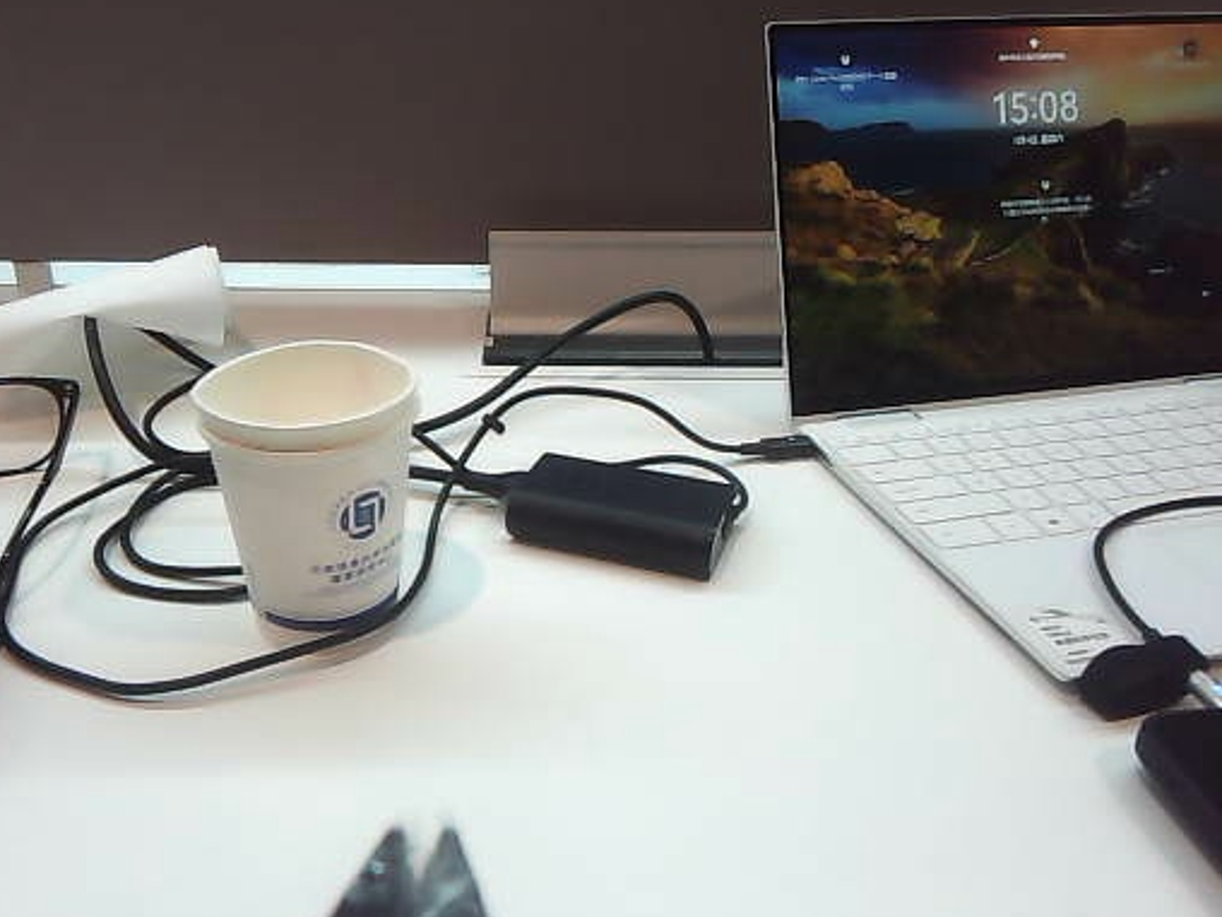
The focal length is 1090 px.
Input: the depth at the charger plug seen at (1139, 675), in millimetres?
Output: 360 mm from the camera.
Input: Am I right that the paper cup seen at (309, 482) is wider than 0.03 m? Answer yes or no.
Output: Yes
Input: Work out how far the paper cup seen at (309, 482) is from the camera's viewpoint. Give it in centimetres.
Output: The camera is 35.5 cm from the paper cup seen at (309, 482).
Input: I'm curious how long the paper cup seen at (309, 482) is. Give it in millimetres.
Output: Somewhere around 100 mm.
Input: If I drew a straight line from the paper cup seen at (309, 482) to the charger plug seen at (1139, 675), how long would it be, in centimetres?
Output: Around 27.9 cm.
